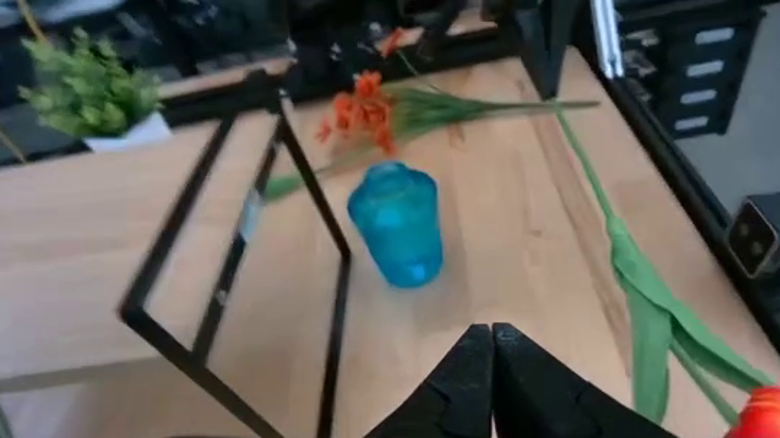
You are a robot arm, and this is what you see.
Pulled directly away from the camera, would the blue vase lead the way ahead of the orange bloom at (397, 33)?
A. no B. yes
A
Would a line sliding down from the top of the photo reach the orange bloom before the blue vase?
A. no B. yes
B
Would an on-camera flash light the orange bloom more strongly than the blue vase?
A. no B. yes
A
